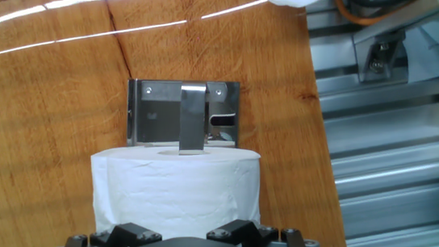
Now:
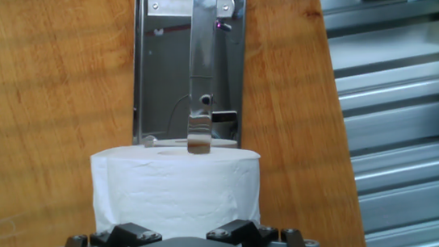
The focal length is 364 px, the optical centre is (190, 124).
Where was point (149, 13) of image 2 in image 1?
[143, 97]
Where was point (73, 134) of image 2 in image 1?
[65, 217]
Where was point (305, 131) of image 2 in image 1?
[300, 216]
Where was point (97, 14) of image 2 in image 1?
[91, 97]
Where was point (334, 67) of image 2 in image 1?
[330, 149]
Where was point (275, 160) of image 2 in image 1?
hidden
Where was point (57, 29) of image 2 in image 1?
[51, 112]
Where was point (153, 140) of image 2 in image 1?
hidden
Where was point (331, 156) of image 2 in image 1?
[327, 242]
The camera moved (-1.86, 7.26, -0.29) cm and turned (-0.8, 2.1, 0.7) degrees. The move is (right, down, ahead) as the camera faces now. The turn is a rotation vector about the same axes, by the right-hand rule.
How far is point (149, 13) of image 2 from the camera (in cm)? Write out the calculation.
In image 1: (143, 97)
Lens distortion: small
With the camera's turn undone = (143, 97) rotated by (0.8, -2.1, -0.7) degrees = (129, 92)
Parallax in y = 92 - 13 = 79 px
Pixels from centre = 92 - 124 = -32 px
Depth = (focal length * move down - pixels from centre * move ahead) / parallax = (364 * 7.26 - (-32) * (-0.29)) / 79 = (2642.64 - 9.28) / 79 = 2633.36 / 79 = 33.3 cm
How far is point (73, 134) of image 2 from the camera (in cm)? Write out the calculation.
In image 1: (65, 217)
Lens distortion: small
With the camera's turn undone = (65, 217) rotated by (0.8, -2.1, -0.7) degrees = (51, 214)
Parallax in y = 214 - 134 = 80 px
Pixels from centre = 214 - 124 = 90 px
Depth = (focal length * move down - pixels from centre * move ahead) / parallax = (364 * 7.26 - 90 * (-0.29)) / 80 = (2642.64 - (-26.1)) / 80 = 2668.74 / 80 = 33.4 cm
